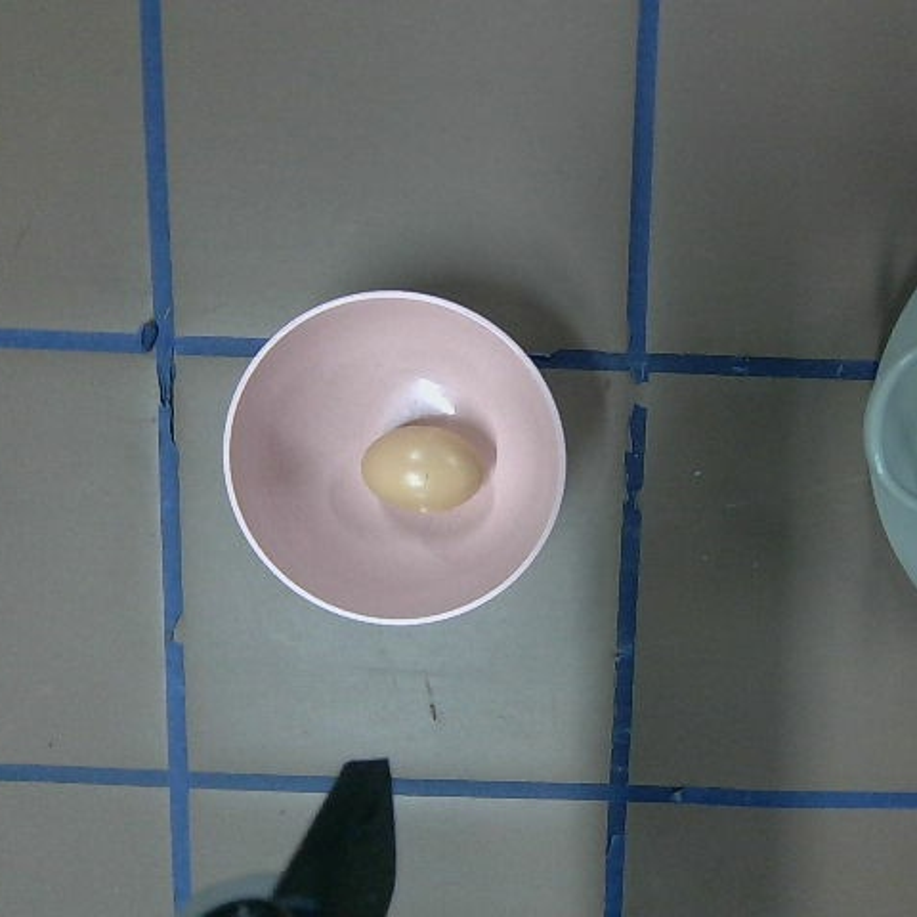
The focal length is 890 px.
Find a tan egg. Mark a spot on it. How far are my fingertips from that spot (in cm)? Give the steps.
Where the fingertips would meet: pixel (656, 779), depth ~ 16.0 cm
Tan egg: pixel (428, 469), depth ~ 41.6 cm
Forward = object depth - fingertip depth = 41.6 - 16.0 = 25.6 cm
Right of the fingertips ~ -8.7 cm
Down from the fingertips ~ -5.4 cm
Straight-line distance = sqrt(forward**2 + right**2 + down**2) = sqrt(25.6**2 + (-8.7)**2 + (-5.4)**2) = 27.6 cm
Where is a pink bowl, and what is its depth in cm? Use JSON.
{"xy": [304, 507], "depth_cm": 43.1}
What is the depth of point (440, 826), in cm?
49.0
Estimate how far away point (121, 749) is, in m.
0.480
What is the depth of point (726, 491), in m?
0.462
